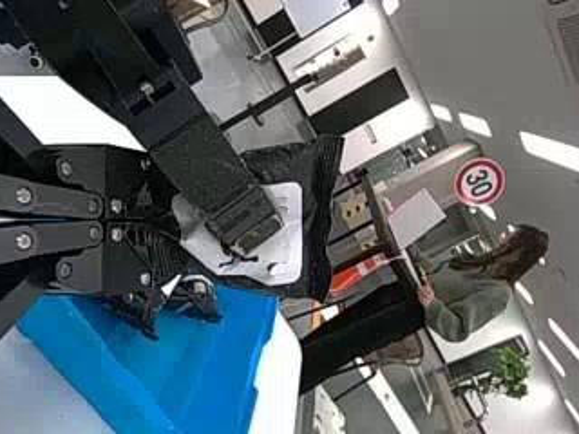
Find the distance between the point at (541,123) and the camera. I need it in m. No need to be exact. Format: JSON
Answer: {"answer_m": 3.7}
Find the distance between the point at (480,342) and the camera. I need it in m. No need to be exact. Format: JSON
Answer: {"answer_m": 7.3}
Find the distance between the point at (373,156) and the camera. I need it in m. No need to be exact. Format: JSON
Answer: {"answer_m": 7.1}
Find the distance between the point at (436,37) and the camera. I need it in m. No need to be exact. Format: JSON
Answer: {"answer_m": 5.1}
